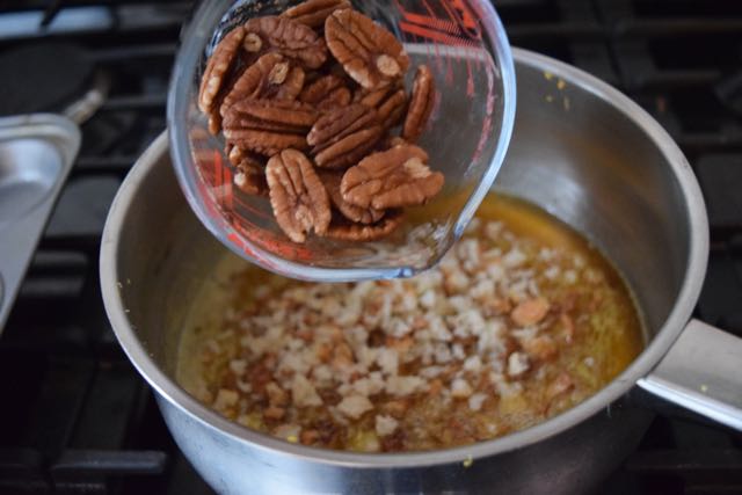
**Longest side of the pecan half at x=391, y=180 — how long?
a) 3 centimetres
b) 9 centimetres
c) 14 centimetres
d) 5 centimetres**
a

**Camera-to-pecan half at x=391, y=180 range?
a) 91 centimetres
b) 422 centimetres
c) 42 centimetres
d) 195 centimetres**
c

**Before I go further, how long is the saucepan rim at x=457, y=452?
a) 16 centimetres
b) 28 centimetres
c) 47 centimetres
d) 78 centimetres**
a

